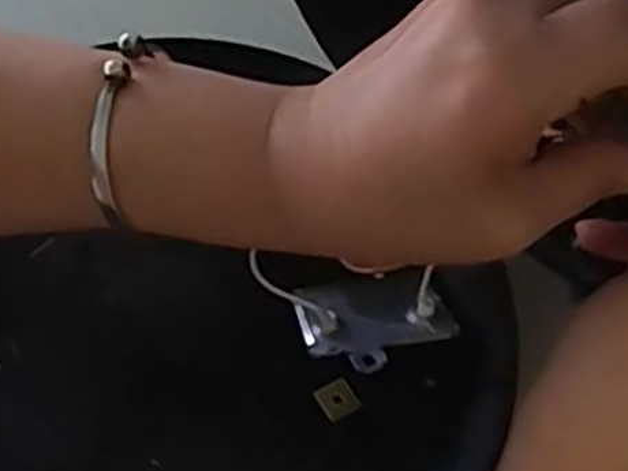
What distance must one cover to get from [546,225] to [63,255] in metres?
0.214

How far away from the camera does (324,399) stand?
0.354 meters

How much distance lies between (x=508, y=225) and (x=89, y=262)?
0.671 feet

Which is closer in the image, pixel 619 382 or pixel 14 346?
pixel 619 382

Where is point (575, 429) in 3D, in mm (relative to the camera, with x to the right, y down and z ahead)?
(69, 52, 240)

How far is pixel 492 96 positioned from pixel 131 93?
0.348 feet

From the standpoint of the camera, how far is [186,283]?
1.262 ft

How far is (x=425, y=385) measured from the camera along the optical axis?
375mm

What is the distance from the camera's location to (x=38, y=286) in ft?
1.204

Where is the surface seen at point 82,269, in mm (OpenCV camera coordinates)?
(-100, 15, 375)

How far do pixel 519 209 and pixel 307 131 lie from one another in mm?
59

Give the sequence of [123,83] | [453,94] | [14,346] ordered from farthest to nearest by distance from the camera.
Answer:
[14,346] > [123,83] > [453,94]

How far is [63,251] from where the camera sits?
0.374m

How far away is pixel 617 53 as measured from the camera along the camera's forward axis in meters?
0.211

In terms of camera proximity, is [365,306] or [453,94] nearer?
[453,94]

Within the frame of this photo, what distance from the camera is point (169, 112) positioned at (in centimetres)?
25.6

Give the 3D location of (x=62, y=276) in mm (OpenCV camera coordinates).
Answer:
(-108, 17, 371)

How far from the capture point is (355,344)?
34.9 centimetres

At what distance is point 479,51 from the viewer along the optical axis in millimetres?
210

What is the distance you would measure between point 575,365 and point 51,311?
219 millimetres

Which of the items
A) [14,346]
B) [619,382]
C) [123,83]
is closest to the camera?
[619,382]

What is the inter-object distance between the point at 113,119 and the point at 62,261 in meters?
0.136

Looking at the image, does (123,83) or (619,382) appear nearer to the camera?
(619,382)
